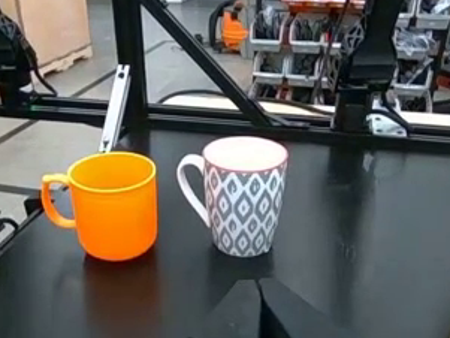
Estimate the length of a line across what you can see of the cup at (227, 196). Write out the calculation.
Real size ≈ 11.7 cm
Edge pixels: (221, 250), (235, 137)
Size in the image = √((235 - 221)² + (250 - 137)²) = 114 px
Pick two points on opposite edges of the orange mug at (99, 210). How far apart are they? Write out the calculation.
Real size ≈ 10.5 cm
Edge pixels: (99, 154), (99, 257)
Size in the image = 257 - 154 = 103 px
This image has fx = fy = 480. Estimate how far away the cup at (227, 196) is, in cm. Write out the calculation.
Depth = focal length · real size / size in the image = 480 · 11.7 / 114 = 49.3 cm
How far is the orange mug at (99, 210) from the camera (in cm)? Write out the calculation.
Depth = focal length · real size / size in the image = 480 · 10.5 / 103 = 48.9 cm
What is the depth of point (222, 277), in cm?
47.0
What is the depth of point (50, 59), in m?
3.638
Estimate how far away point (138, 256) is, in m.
0.501
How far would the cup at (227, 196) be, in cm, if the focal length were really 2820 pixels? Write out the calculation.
Depth = focal length · real size / size in the image = 2820 · 11.7 / 114 = 289.4 cm
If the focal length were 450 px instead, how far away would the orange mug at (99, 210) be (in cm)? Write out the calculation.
Depth = focal length · real size / size in the image = 450 · 10.5 / 103 = 45.9 cm
